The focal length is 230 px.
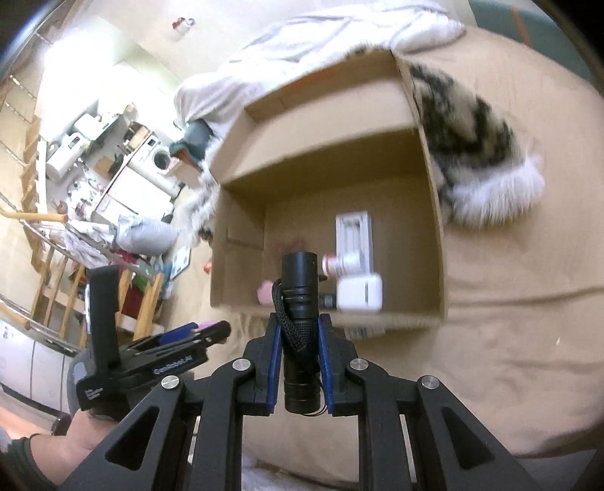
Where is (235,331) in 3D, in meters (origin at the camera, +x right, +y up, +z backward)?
(-0.109, -0.116, -0.367)

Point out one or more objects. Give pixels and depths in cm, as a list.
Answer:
- black flashlight (300,302): 11.3 cm

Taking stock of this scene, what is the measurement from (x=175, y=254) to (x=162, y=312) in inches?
19.80

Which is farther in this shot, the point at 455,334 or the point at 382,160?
the point at 382,160

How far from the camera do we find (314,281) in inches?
4.68

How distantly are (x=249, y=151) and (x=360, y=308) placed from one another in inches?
10.76

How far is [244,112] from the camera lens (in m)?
0.364

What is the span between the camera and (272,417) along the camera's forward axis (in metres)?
0.262

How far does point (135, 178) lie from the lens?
213.4 cm

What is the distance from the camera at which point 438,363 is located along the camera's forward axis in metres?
0.198

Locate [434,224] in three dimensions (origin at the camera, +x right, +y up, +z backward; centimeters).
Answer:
(16.1, 4.4, -24.5)

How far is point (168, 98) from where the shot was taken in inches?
95.39

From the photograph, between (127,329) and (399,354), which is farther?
(127,329)

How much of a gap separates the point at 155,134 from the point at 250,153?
3.205 m

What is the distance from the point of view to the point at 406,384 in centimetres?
6.8

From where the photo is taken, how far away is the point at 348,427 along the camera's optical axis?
21.3 cm

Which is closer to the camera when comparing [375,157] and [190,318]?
[375,157]

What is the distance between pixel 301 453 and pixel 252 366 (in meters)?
0.251
